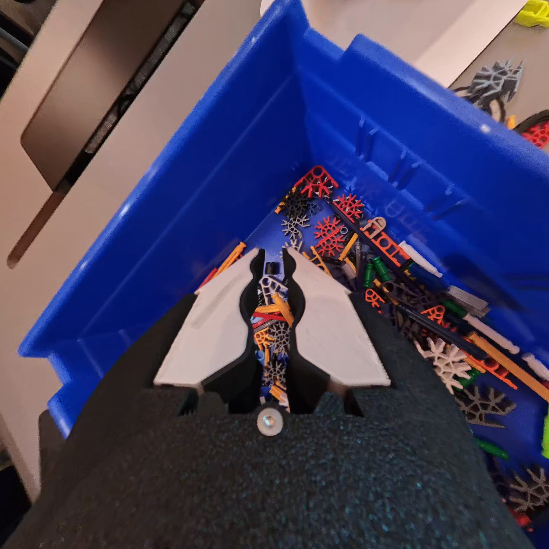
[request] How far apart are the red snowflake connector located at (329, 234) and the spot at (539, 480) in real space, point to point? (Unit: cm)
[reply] Roughly 19.3 cm.
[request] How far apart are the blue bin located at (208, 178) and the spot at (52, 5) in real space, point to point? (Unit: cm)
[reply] Roughly 221.8 cm.
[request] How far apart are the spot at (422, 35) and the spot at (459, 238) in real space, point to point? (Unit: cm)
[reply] Roughly 15.5 cm.
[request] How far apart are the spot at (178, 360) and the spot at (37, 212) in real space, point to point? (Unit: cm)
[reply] Roughly 34.3 cm.
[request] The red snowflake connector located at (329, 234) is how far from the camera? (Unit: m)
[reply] Roughly 0.173 m.
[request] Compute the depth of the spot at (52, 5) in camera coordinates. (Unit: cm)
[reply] Roughly 128.6 cm.
